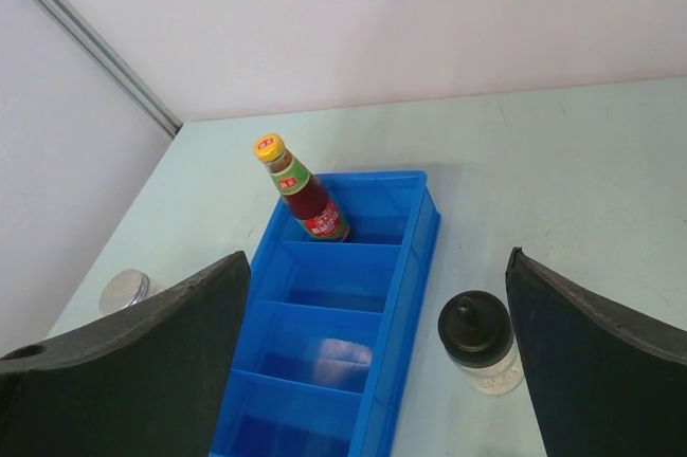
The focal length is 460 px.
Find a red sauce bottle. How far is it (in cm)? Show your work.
Pixel: (306, 198)
Edges: (285, 201), (316, 178)
Size in the image = sqrt((316 - 285)^2 + (201 - 178)^2) = 39 px
Real size: about 4.6 cm
Depth = focal length * real size / size in the image = 460 * 4.6 / 39 = 54.3 cm
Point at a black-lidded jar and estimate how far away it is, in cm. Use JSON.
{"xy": [474, 320], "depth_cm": 38.1}
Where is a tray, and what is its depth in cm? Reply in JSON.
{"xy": [322, 357], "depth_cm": 53.3}
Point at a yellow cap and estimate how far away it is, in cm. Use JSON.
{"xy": [269, 145], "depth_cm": 48.7}
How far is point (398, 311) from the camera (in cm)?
46.9
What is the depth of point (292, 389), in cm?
49.4
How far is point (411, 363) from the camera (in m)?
0.50
